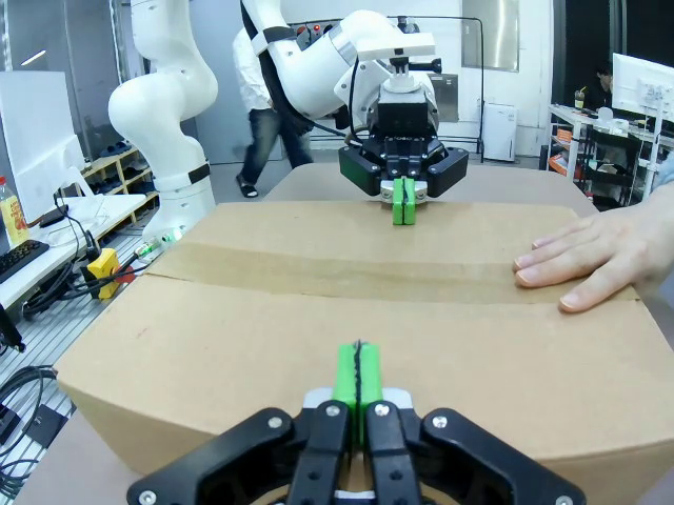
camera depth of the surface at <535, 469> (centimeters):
7.2
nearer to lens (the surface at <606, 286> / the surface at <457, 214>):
surface at <606, 286>
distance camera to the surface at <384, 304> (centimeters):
21.2
